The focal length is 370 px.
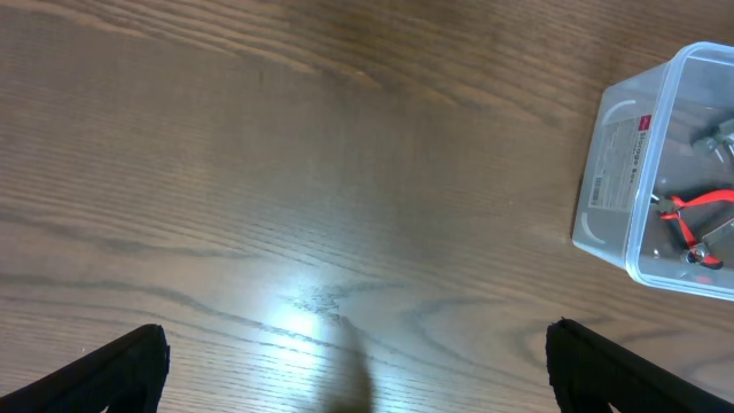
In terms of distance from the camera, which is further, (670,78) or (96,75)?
(96,75)

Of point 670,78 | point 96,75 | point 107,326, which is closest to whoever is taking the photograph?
point 670,78

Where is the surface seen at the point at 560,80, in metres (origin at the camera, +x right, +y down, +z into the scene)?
(0.190, -0.130, 0.369)

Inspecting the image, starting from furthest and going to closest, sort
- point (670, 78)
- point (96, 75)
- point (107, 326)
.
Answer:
point (107, 326), point (96, 75), point (670, 78)

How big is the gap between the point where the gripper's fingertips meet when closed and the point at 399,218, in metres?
0.279

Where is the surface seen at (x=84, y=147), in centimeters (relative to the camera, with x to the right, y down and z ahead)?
(-26.8, -6.0, 34.5)

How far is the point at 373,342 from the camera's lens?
38.2 cm

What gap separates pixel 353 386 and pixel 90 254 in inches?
11.45

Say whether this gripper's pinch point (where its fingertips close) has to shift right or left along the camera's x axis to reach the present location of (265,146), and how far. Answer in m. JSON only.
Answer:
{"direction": "left", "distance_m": 0.099}

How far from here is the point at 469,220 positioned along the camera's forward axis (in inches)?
14.83

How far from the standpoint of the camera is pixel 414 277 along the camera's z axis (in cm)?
37.8

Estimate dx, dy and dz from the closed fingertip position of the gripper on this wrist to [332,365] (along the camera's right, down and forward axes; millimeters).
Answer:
(-38, 124, 286)

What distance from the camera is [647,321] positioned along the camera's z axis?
399mm

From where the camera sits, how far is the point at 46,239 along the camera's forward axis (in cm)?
35.1

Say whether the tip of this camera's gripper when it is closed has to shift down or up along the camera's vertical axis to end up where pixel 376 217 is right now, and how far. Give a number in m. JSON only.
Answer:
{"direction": "up", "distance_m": 0.028}

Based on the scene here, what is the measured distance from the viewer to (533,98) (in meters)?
0.369

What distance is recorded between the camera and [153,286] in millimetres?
363

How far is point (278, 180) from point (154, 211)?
0.401ft

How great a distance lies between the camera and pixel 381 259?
0.374 meters

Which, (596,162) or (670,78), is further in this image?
(596,162)

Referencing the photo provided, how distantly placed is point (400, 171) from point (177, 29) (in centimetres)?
24.7

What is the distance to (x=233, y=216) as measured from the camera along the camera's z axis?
36.1 cm

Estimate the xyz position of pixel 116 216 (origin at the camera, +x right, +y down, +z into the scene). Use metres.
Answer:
(-0.243, 0.005, 0.354)

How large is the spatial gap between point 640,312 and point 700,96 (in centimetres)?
22.8

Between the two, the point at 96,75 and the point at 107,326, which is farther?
the point at 107,326

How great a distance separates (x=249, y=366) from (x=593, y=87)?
0.447 metres

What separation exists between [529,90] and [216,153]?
0.312 meters
